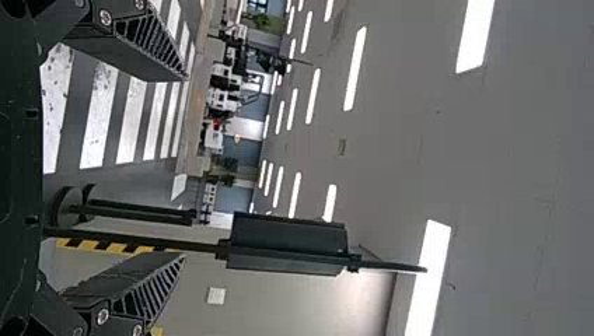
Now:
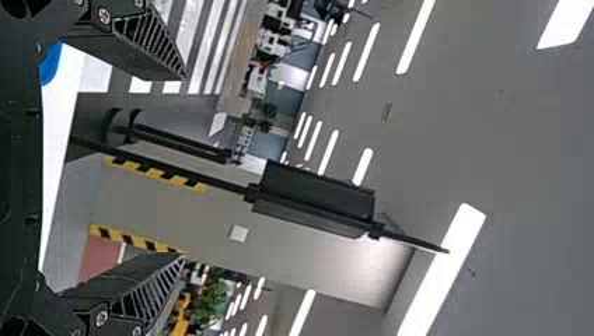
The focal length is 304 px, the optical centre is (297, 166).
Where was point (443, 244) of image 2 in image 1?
[420, 263]
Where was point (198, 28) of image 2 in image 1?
[146, 96]
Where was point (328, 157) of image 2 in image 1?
[295, 200]
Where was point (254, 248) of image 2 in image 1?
[235, 309]
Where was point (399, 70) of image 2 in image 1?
[346, 107]
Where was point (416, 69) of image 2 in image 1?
[361, 103]
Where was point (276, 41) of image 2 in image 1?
[226, 97]
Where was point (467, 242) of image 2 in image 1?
[440, 259]
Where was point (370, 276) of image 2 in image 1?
[358, 313]
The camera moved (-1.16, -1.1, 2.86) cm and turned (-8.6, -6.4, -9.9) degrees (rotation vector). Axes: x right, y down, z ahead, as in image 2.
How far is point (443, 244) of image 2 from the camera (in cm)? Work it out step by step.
Match in image 1: (420, 263)
Lens distortion: small
With the camera's turn undone = (420, 263) rotated by (8.6, 6.4, 9.9) degrees = (440, 241)
Parallax in x = 440 − 443 = -3 px, too small to triangulate
Depth ≈ 234.6 cm
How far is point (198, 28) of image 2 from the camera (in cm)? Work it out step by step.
Match in image 1: (146, 96)
Lens distortion: small
With the camera's turn undone = (146, 96) rotated by (8.6, 6.4, 9.9) degrees = (198, 28)
Parallax in x = 198 − 198 = 0 px, too small to triangulate
Depth ≈ 349.3 cm
